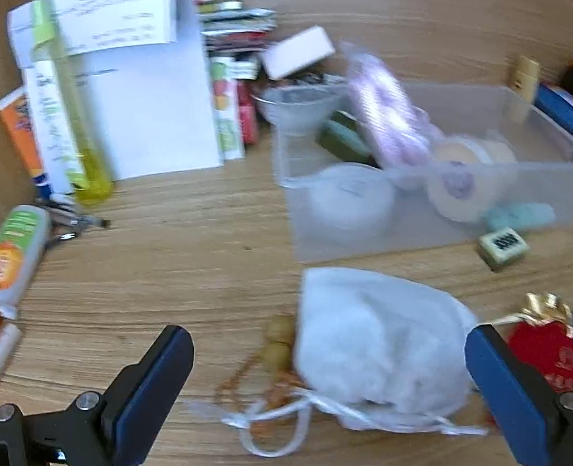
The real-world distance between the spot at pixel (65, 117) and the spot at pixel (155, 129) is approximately 96 millimeters.
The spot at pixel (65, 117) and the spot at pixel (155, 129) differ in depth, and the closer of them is the spot at pixel (65, 117).
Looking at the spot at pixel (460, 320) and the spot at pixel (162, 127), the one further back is the spot at pixel (162, 127).
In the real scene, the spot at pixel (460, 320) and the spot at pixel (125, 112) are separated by 337 millimeters, point to point.
